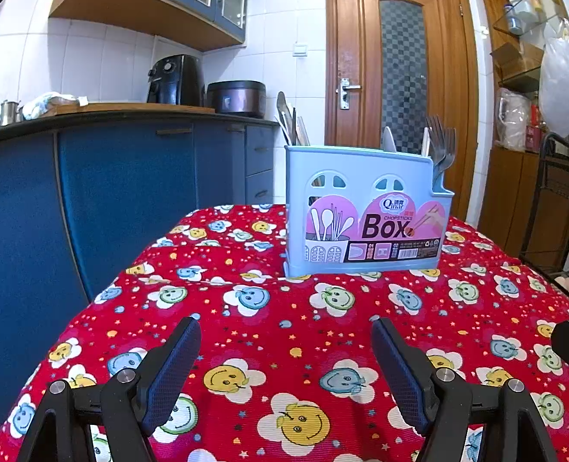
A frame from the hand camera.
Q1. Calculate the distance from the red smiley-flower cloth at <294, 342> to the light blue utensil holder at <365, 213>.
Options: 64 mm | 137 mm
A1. 137 mm

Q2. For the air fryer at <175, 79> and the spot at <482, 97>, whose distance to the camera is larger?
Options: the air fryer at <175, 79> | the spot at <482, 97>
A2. the spot at <482, 97>

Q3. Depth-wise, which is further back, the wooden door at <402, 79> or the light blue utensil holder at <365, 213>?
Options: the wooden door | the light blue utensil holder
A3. the wooden door

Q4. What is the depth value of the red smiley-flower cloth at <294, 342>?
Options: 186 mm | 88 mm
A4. 186 mm

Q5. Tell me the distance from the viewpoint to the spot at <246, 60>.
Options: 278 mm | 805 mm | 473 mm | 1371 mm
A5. 1371 mm

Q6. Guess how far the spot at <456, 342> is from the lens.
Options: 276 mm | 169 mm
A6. 169 mm

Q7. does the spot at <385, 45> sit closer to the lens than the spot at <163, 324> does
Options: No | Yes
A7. No

